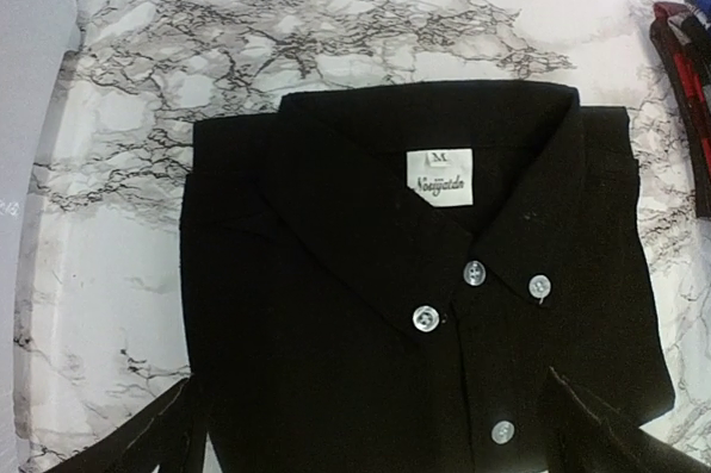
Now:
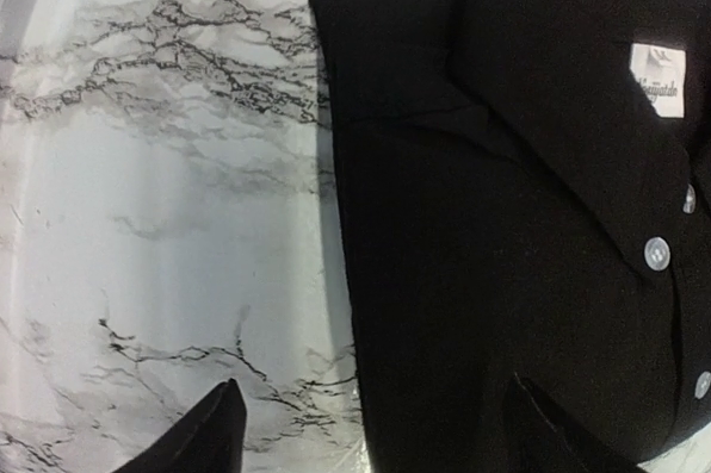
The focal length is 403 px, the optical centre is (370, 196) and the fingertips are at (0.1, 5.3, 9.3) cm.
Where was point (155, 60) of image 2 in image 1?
[152, 171]
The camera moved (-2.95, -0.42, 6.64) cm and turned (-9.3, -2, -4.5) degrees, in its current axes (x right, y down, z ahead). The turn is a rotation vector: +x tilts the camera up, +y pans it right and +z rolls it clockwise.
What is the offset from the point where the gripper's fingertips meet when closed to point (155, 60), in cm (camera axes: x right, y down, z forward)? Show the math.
Match in image 1: (152, 171)
Lens distortion: too large to triangulate
Depth by eye ≈ 12.4 cm
Right of the camera ≈ -7.6 cm
Down from the camera ≈ -4.8 cm
Offset = (right, down, depth) - fingertips = (-7.6, -4.8, 12.4) - (0.1, 5.3, 9.3) = (-7.7, -10.1, 3.1) cm
Is that point where the fingertips would close? no
